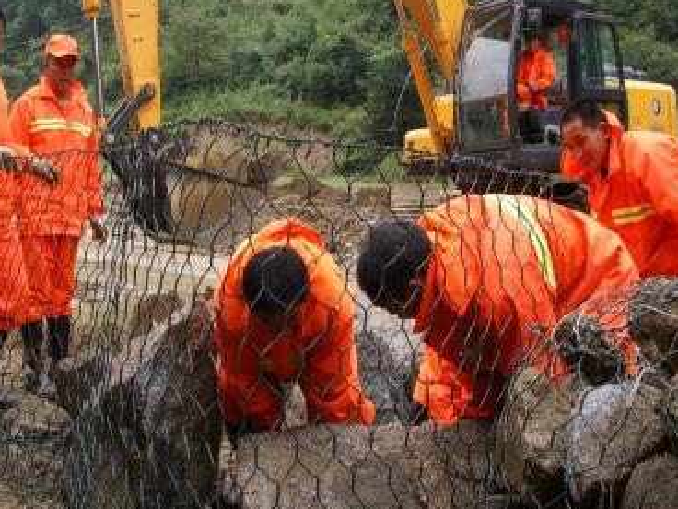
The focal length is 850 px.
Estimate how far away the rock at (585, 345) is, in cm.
226.0
